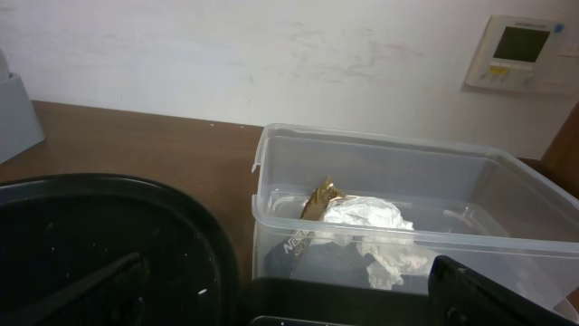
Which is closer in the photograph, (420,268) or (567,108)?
(420,268)

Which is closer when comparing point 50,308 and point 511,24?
point 50,308

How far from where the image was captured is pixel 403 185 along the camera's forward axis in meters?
0.412

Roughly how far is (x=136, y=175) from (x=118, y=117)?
22.6cm

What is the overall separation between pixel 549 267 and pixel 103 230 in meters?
0.433

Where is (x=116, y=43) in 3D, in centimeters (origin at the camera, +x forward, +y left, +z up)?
(54.6, 32.0, 22.2)

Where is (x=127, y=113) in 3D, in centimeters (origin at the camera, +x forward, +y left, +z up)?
(60.3, 33.0, 10.0)

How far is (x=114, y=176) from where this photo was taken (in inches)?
14.77

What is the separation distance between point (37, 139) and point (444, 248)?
58.0cm

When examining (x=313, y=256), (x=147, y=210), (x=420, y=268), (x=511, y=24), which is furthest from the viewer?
(x=511, y=24)

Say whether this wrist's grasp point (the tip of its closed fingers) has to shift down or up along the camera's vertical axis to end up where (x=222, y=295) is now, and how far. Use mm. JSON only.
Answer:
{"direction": "down", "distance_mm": 85}

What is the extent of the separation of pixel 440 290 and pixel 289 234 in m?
0.135

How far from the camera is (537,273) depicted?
0.258 meters

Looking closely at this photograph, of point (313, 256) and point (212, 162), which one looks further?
point (212, 162)

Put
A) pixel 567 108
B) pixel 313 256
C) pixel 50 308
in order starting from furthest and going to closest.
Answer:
1. pixel 567 108
2. pixel 313 256
3. pixel 50 308

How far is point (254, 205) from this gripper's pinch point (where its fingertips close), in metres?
0.134

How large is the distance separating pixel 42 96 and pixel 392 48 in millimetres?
706

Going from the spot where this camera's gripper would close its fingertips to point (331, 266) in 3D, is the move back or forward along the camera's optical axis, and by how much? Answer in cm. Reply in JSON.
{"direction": "forward", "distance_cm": 14.9}

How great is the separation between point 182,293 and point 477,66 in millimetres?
616

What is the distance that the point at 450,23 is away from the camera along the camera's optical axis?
1.704 feet

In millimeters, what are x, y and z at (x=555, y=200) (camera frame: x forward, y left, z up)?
(305, -281, -40)

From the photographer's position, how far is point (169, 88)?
0.587m

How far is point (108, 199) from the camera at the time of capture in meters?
0.357

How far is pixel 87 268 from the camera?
274mm

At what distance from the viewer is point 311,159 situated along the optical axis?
1.272ft

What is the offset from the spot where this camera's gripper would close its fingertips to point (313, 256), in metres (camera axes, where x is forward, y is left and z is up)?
(0.141, -0.022, -0.041)

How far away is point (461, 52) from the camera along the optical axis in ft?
1.783
